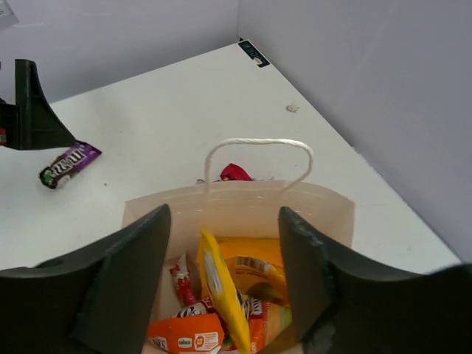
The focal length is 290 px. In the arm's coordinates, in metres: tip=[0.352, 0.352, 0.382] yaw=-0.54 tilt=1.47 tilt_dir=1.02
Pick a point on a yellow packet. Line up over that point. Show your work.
Yellow packet: at (228, 304)
Where the gripper would land: (211, 317)
Error right in the picture: about 0.013 m
Error up in the picture: about -0.018 m, ignoring height (the point only appears above the landing spot because of the viewpoint)
Picture right, in the arm's axes = (cos(yaw), sin(yaw)) = (cos(-0.54), sin(-0.54)) = (0.858, -0.514)
Picture up, in the arm's axes = (-sin(yaw), cos(yaw)) = (0.514, 0.858)
Move = error right * picture right + error up * picture up = 0.013 * (0.858, -0.514) + (-0.018) * (0.514, 0.858) = (0.002, -0.022) m
New position = tip + move = (0.352, 0.352) + (0.002, -0.022) = (0.354, 0.330) m
Length of the move = sqrt(0.002^2 + (-0.022)^2) = 0.022 m
Lined up already (within 0.02 m)? 0.022 >= 0.02, so no
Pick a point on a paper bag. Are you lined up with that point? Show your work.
Paper bag: at (234, 208)
Where the gripper would land: (211, 317)
Error right in the picture: about 0.016 m
Error up in the picture: about 0.078 m
Picture right, in the arm's axes = (cos(yaw), sin(yaw)) = (cos(-0.54), sin(-0.54)) = (0.858, -0.514)
Picture up, in the arm's axes = (-sin(yaw), cos(yaw)) = (0.514, 0.858)
Move = error right * picture right + error up * picture up = 0.016 * (0.858, -0.514) + 0.078 * (0.514, 0.858) = (0.054, 0.059) m
New position = tip + move = (0.352, 0.352) + (0.054, 0.059) = (0.406, 0.411) m
Length of the move = sqrt(0.054^2 + 0.059^2) = 0.080 m
Lined up (within 0.02 m)? 0.080 >= 0.02, so no
